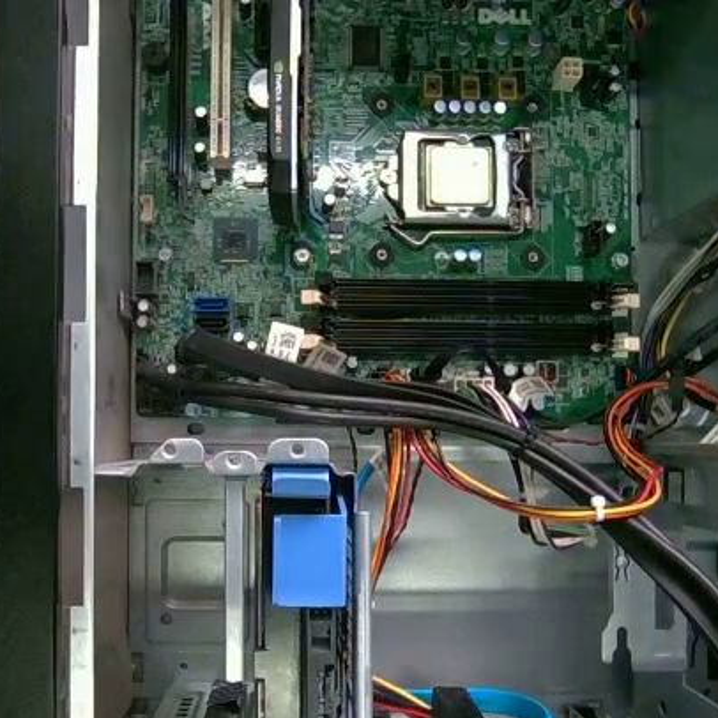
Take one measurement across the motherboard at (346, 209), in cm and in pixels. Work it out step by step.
True size ~ 24.2 cm
Edge pixels: (137, 209), (630, 209)
Size in pixels = 630 - 137 = 493 px
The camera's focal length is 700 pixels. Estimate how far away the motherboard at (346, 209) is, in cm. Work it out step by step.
Distance from the camera = focal length * true size / size in pixels = 700 * 24.2 / 493 = 34.4 cm
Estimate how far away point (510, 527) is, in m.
0.356
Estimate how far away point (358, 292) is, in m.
0.334
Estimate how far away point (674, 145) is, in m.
0.322
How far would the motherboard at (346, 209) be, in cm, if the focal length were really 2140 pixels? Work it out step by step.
Distance from the camera = focal length * true size / size in pixels = 2140 * 24.2 / 493 = 105.0 cm
